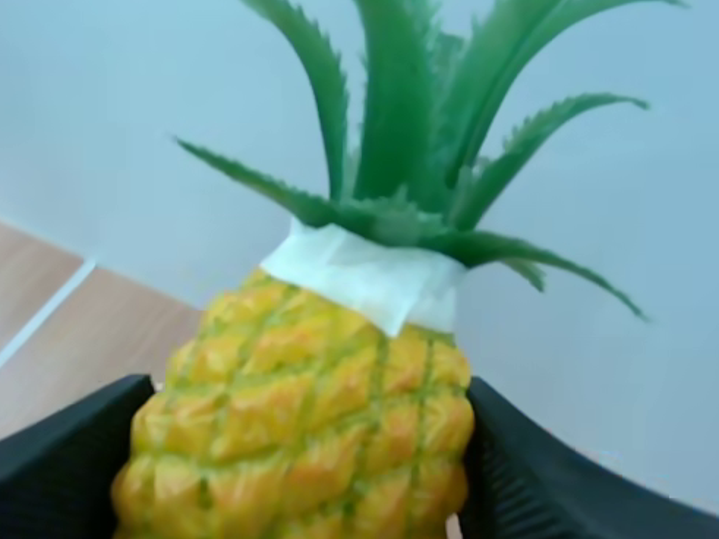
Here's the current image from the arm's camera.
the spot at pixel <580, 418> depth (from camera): 38.1cm.
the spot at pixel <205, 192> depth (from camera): 37.8cm.
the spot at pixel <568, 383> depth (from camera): 35.7cm.
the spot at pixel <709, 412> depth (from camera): 31.8cm.
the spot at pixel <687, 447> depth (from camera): 35.2cm.
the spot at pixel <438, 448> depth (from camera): 9.1cm.
